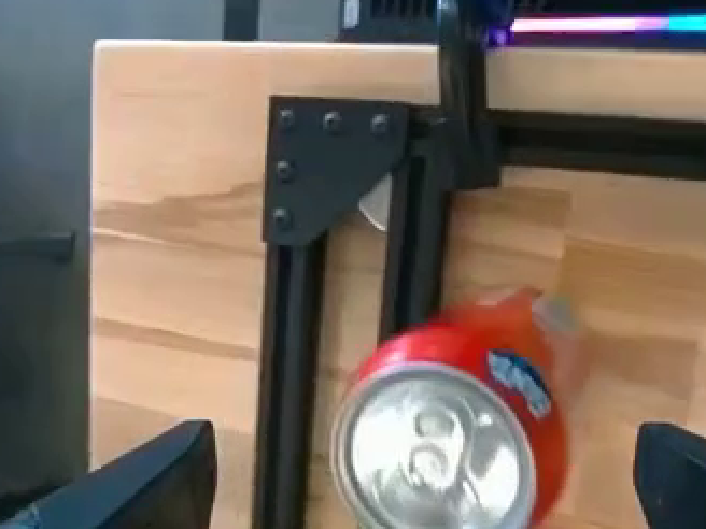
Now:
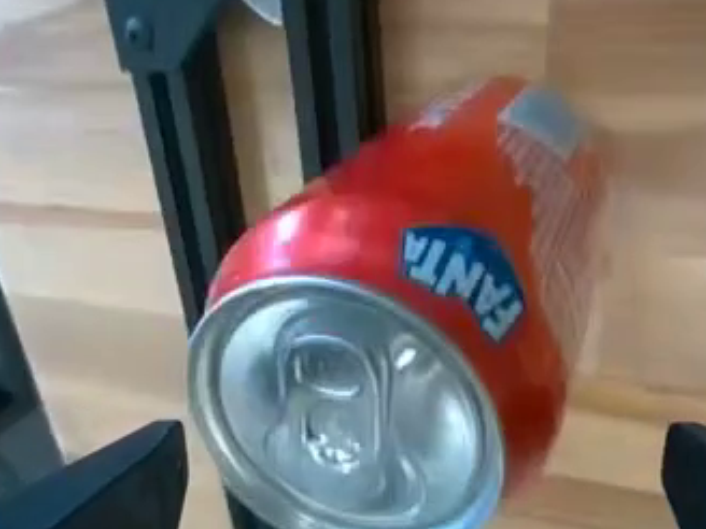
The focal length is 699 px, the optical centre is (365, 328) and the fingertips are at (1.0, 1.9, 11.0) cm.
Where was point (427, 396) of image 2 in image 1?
[491, 449]
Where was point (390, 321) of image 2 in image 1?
[478, 397]
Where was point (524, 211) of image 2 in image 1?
[549, 357]
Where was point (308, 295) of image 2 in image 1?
[431, 378]
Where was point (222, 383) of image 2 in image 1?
[356, 431]
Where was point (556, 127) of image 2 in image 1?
[564, 321]
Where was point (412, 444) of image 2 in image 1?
[479, 476]
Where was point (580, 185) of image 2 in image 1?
[577, 360]
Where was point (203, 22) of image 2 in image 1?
[332, 220]
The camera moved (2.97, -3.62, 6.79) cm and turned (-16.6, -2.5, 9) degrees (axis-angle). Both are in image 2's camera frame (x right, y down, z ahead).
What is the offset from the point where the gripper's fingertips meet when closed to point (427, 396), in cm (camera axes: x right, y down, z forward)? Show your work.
Match in image 1: (491, 449)
Lens distortion: small
With the camera's turn undone = (491, 449) rotated by (16.6, 2.5, -9) degrees = (524, 222)
Shift in y = 222 - 396 = -174 px
Pixels from centre = 222 - 328 = -106 px
Depth = (focal length * move down - pixels from centre * move ahead) / shift = (699 * (-3.62) - (-106) * 6.79) / (-174) = (-2530.38 - (-719.74)) / (-174) = -1810.64 / (-174) = 10.4 cm
Right of the camera = (x - centre x) * depth / focal length = (427 - 365) * 10.4 / 699 = 0.9 cm
Down from the camera = (y - centre y) * depth / focal length = (396 - 328) * 10.4 / 699 = 1.0 cm
From the fingertips = (right, down, depth) - fingertips = (0.9, 1.0, 10.4) - (1.0, 1.9, 11.0) = (-0.1, -0.9, -0.6) cm
Is that point where the fingertips would close? maybe
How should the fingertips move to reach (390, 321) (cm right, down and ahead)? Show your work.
Match in image 1: (478, 397)
Lens distortion: small
With the camera's turn undone = (478, 397) rotated by (16.6, 2.5, -9) degrees = (505, 171)
Shift in y = 171 - 321 = -150 px
Pixels from centre = 171 - 328 = -157 px
Depth = (focal length * move down - pixels from centre * move ahead) / shift = (699 * (-3.62) - (-157) * 6.79) / (-150) = (-2530.38 - (-1066.03)) / (-150) = -1464.35 / (-150) = 9.8 cm
Right of the camera = (x - centre x) * depth / focal length = (390 - 365) * 9.8 / 699 = 0.4 cm
Down from the camera = (y - centre y) * depth / focal length = (321 - 328) * 9.8 / 699 = -0.1 cm
From the fingertips = (right, down, depth) - fingertips = (0.4, -0.1, 9.8) - (1.0, 1.9, 11.0) = (-0.6, -2.0, -1.2) cm
Is that point where the fingertips would close? no
